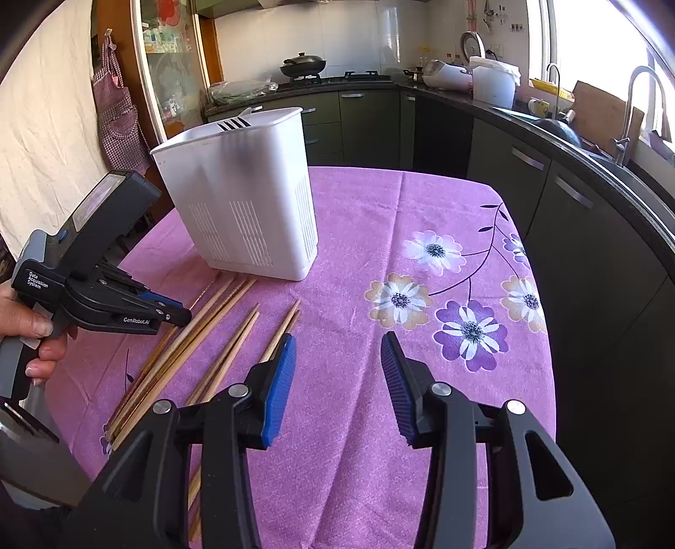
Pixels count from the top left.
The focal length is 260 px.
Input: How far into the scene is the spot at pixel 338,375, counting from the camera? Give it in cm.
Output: Somewhere near 19.0 cm.
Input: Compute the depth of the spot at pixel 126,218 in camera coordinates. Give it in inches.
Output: Approximately 4.9 in.
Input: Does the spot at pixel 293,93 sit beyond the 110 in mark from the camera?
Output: No
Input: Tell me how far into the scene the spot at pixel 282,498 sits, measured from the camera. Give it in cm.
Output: The camera is 12.6 cm from the spot at pixel 282,498.
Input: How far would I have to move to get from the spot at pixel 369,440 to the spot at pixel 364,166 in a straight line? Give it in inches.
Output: About 72.5 in.
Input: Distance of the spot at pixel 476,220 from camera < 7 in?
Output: No
